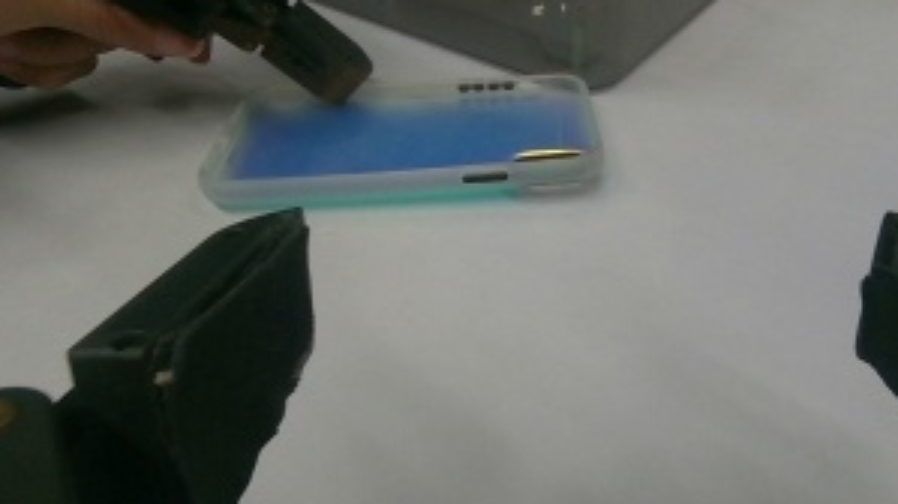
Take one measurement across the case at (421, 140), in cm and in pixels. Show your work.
Physical size ≈ 15.8 cm
Opposite edges: (207, 153), (600, 130)
Size in pixels = √((600 − 207)² + (153 − 130)²) = 394 px
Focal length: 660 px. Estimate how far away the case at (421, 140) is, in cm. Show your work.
Depth = focal length × physical size ÷ size in pixels = 660 × 15.8 ÷ 394 = 26.5 cm
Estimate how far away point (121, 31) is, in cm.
23.1
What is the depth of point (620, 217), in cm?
23.3
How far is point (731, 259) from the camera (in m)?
0.216
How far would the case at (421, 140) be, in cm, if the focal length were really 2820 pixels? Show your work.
Depth = focal length × physical size ÷ size in pixels = 2820 × 15.8 ÷ 394 = 113.1 cm
